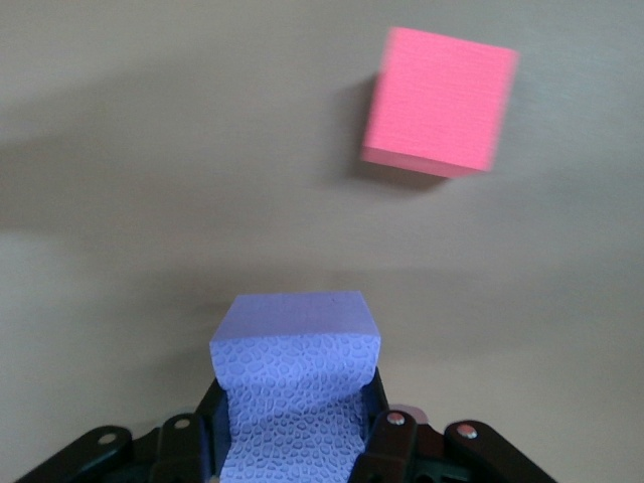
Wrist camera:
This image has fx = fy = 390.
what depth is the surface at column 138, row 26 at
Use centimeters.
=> 25.6
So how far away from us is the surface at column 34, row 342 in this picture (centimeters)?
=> 28.2
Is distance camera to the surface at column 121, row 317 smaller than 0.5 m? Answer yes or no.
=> yes
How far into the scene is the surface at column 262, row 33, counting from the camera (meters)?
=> 0.252
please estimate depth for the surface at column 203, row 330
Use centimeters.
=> 27.1
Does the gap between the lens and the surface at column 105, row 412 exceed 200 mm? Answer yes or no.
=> yes
